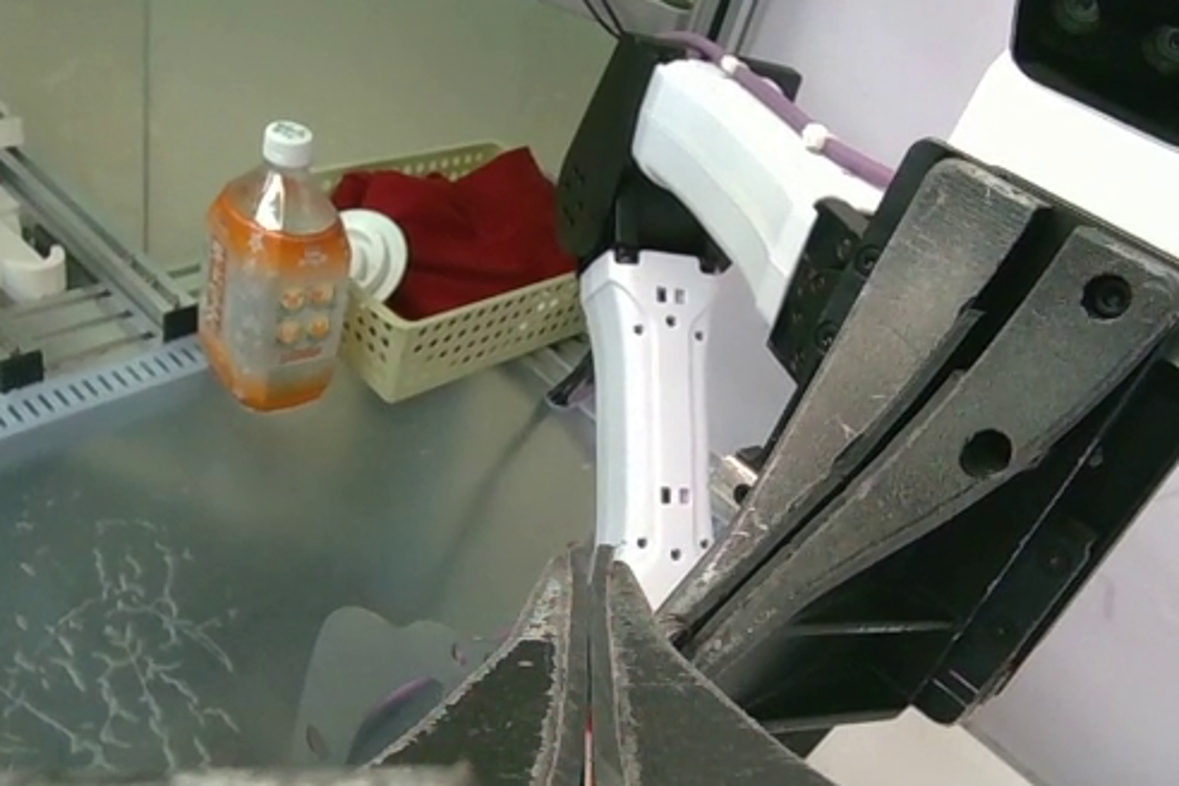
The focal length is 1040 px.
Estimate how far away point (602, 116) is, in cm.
50.9
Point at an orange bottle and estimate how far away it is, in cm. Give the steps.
Position in the image: (271, 312)
Endpoints: (262, 409), (291, 123)
Size in the image = sqrt((291 - 262)^2 + (409 - 123)^2) = 287 px
Physical size: about 19.9 cm
Distance = focal length * physical size / size in the image = 1040 * 19.9 / 287 = 72.1 cm
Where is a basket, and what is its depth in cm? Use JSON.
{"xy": [410, 355], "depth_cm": 77.1}
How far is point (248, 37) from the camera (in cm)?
137.7
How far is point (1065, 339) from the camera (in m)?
0.173
